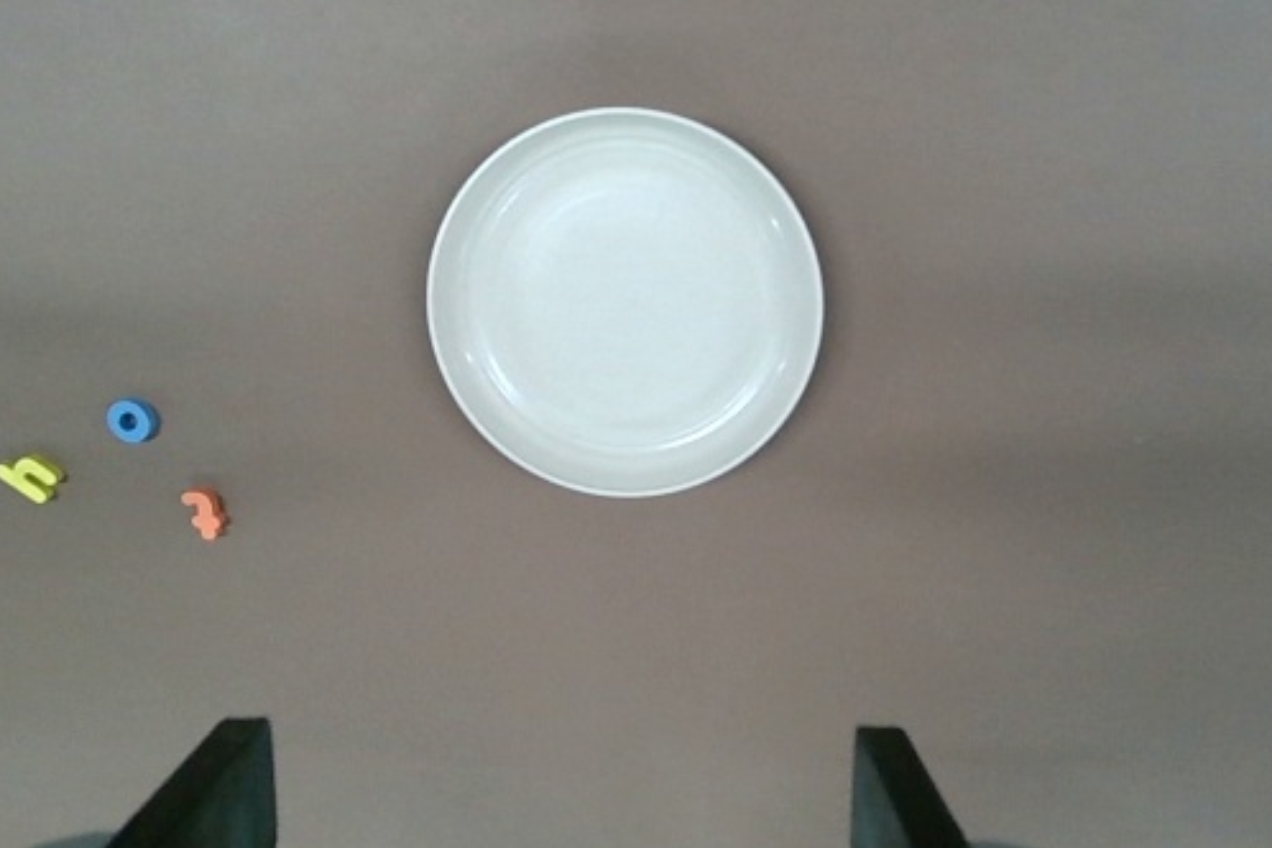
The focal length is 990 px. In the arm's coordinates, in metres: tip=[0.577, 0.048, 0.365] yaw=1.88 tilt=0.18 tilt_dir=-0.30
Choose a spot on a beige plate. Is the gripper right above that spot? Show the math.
Beige plate: at (627, 305)
Spot straight below the gripper: (680, 319)
Gap right in the picture ≈ -0.028 m
Gap up in the picture ≈ 0.007 m
Picture right, in the arm's axes = (cos(yaw), sin(yaw)) = (cos(1.88), sin(1.88)) = (-0.304, 0.953)
Picture up, in the arm's axes = (-sin(yaw), cos(yaw)) = (-0.953, -0.304)
Move = gap right × picture right + gap up × picture up = -0.028 × (-0.304, 0.953) + 0.007 × (-0.953, -0.304) = (0.002, -0.029) m
New position = tip + move = (0.577, 0.048) + (0.002, -0.029) = (0.579, 0.019) m
Length of the move = √(0.002² + (-0.029)²) = 0.029 m
Lined up (within 0.02 m)? 0.029 ≥ 0.02, so no
